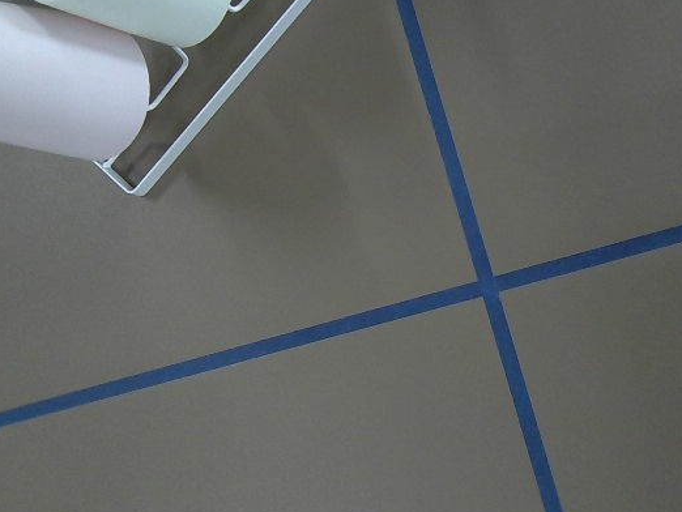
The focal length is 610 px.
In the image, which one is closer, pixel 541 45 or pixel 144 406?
pixel 541 45

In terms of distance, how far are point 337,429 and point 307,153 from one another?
0.583ft

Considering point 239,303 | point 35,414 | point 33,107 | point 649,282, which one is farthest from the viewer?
point 35,414

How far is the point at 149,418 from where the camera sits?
415 mm

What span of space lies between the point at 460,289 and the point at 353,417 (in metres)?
0.105

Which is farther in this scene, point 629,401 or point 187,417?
point 187,417

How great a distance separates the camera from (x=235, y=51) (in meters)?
0.405

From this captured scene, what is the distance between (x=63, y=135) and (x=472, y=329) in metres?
0.250

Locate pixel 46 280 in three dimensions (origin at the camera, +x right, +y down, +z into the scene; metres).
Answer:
(-0.204, 0.017, 0.433)

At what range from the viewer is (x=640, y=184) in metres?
0.354

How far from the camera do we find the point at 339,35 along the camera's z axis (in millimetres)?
393

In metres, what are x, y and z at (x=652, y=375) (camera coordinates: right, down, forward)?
(0.183, 0.071, 0.350)

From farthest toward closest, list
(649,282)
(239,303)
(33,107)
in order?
(239,303)
(649,282)
(33,107)

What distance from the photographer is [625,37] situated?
1.174 feet

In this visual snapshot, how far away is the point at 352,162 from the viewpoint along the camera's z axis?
39.0cm

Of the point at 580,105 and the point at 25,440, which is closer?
the point at 580,105

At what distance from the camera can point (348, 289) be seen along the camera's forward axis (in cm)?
38.9

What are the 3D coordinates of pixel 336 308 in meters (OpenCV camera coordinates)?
(-0.003, 0.034, 0.390)

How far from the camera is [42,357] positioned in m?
0.432

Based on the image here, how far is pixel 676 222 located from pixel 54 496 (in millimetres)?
441

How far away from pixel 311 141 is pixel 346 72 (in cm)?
5.0

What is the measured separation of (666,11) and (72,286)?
16.67 inches

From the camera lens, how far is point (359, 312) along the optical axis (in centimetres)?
38.7
